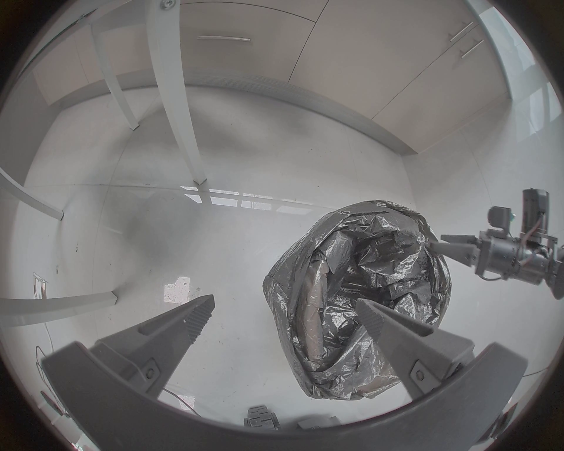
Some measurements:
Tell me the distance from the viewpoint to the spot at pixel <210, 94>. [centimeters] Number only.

42.2

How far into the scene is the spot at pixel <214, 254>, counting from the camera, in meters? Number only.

0.327

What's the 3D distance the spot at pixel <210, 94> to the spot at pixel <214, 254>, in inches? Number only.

22.8

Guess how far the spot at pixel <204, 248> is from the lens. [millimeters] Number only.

323

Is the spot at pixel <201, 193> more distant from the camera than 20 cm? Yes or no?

yes

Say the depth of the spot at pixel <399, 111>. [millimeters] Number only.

432

